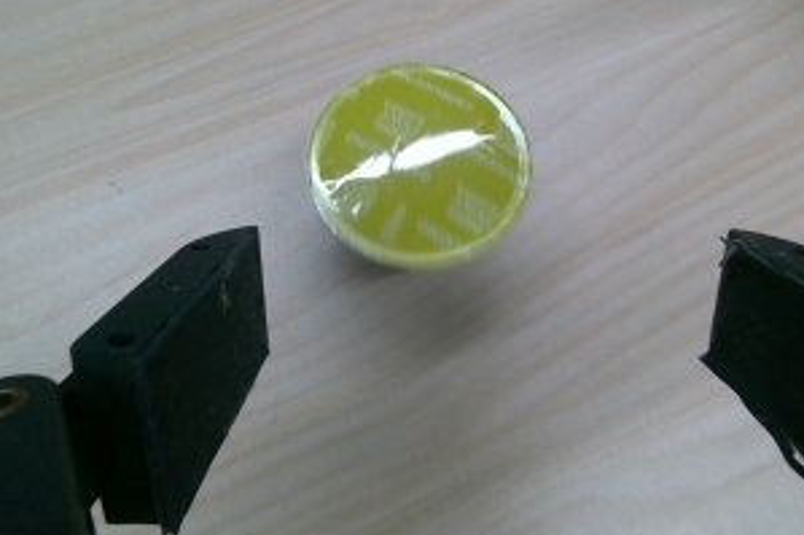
Tell me the width of the yellow foil-topped capsule in the real world.

approximately 4.9cm

